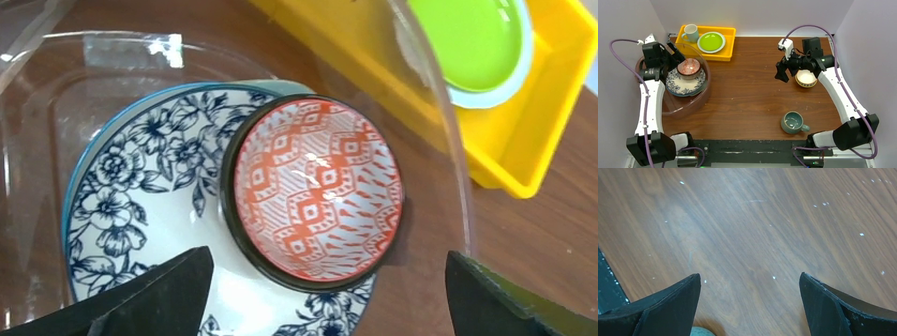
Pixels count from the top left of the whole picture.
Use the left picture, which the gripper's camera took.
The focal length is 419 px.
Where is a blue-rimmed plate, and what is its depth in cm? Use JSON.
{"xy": [139, 251], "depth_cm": 27.0}
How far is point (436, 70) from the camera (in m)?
0.27
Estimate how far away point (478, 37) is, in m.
0.45
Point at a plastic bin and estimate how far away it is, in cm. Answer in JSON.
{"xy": [450, 175], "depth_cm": 27.3}
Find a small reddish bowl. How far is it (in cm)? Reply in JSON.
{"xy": [318, 192], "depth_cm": 31.5}
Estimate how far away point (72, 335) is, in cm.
7.4
